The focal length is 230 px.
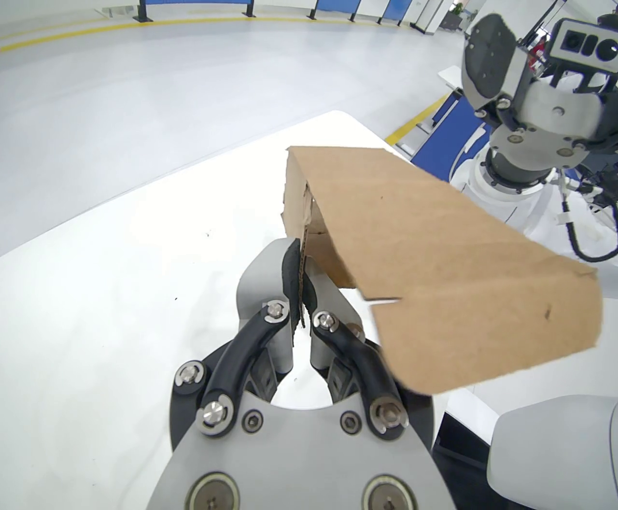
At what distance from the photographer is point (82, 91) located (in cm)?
135.9

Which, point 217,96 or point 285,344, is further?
point 217,96

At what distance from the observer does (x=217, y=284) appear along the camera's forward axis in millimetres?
333

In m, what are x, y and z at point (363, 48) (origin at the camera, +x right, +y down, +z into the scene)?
(0.993, -3.358, 3.457)

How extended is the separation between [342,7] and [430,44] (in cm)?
221.5

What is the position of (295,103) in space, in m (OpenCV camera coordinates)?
(-0.046, -1.424, 2.041)

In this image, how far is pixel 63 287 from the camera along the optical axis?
269 mm

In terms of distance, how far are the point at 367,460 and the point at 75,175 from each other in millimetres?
1629

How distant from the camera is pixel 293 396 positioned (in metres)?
0.293

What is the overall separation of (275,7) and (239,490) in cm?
471.1

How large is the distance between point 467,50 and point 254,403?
0.228m

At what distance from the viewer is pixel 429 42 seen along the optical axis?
4543 millimetres

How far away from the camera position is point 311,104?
6.965 ft

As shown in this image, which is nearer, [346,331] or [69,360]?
[346,331]

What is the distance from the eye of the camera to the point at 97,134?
1.246 m

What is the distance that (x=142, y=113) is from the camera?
142.7cm

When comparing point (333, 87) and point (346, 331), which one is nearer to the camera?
point (346, 331)
